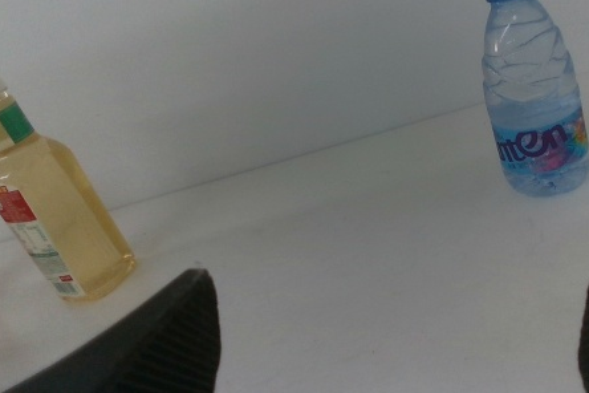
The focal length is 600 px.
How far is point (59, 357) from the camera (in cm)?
46.0
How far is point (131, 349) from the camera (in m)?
0.085
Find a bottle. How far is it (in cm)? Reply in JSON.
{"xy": [532, 96], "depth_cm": 40.2}
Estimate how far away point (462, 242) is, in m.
0.426
